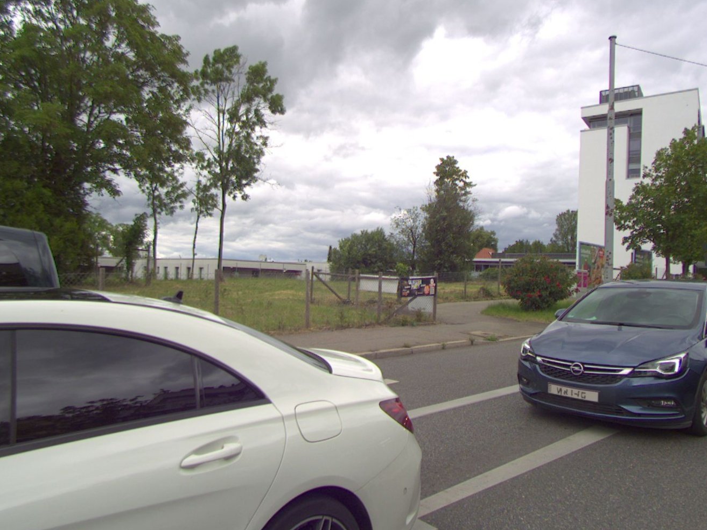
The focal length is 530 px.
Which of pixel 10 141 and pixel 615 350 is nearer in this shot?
pixel 615 350

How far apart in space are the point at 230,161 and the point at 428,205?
1243 inches

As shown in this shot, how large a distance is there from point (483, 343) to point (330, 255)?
146 feet

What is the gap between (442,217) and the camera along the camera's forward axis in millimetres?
60997

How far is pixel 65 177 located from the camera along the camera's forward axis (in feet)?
81.1

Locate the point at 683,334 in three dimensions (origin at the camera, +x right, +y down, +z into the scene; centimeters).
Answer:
(317, 65, 530)

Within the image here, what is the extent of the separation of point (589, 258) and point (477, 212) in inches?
1057

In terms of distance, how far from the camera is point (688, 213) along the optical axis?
85.2ft

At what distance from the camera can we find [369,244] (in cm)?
5539

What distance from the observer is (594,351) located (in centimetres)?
527

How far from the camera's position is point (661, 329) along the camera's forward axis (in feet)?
18.0

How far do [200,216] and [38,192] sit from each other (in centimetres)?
1809

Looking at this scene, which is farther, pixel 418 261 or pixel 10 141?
pixel 418 261

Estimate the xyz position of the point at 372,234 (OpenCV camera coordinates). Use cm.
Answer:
(207, -315, 5766)

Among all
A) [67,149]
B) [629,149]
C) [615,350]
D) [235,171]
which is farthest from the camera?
[629,149]

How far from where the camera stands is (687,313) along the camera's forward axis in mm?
6229

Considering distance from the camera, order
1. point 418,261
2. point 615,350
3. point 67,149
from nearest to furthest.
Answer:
1. point 615,350
2. point 67,149
3. point 418,261

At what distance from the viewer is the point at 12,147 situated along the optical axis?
21.8 metres

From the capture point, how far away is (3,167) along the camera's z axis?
69.4 ft

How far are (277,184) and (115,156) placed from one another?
10.0 m

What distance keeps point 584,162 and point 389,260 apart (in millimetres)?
37111

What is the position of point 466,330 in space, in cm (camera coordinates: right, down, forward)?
(273, 154, 1311)

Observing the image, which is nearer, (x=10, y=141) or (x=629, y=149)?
(x=10, y=141)
